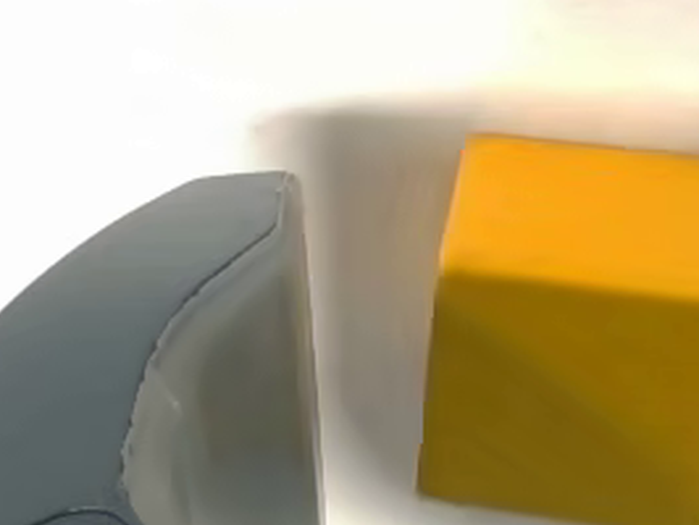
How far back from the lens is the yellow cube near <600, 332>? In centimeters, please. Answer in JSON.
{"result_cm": 12.5}

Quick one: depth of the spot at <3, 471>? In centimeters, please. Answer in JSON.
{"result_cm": 7.9}

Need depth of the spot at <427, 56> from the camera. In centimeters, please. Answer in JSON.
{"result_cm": 15.6}

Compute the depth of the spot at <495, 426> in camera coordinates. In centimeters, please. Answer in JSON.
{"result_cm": 13.3}

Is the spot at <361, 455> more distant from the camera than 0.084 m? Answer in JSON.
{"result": true}

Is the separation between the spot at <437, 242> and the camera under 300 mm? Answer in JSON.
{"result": true}

